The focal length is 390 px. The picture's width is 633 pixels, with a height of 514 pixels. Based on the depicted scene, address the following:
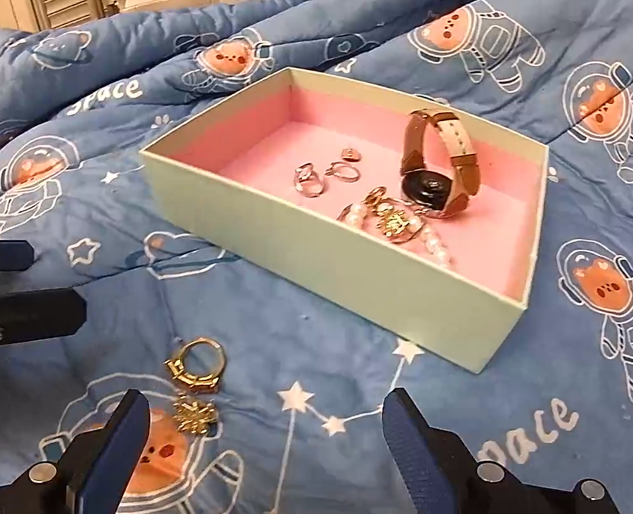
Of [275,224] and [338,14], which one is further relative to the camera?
[338,14]

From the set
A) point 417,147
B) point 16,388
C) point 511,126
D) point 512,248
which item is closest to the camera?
point 16,388

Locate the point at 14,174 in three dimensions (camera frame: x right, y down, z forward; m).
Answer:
(-0.240, -0.074, 0.243)

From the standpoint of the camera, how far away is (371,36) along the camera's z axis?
0.319 metres

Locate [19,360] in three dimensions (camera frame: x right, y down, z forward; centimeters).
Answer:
(-14.4, 4.9, 14.5)

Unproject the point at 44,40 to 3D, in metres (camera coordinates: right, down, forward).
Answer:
(-0.242, -0.213, 0.258)

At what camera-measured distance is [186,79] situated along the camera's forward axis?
30.4cm

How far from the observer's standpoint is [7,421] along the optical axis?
4.80 inches

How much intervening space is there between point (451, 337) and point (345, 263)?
0.177 feet

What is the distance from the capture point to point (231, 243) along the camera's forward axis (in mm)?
198

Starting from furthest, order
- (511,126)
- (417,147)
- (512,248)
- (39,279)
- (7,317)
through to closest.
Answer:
(511,126) → (417,147) → (512,248) → (39,279) → (7,317)

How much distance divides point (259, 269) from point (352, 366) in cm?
7.0

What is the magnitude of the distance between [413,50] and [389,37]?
43 millimetres

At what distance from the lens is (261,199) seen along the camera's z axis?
164 mm

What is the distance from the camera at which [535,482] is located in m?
0.120

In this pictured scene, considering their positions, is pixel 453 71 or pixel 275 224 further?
pixel 453 71

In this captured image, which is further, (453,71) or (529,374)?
(453,71)

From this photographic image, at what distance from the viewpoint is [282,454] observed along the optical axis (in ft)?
0.435

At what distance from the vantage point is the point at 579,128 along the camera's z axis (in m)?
0.256

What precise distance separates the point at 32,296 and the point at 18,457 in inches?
2.93

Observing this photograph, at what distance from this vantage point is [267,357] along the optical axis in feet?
0.531

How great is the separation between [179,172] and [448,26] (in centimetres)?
25.4

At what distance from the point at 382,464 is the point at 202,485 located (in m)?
0.068
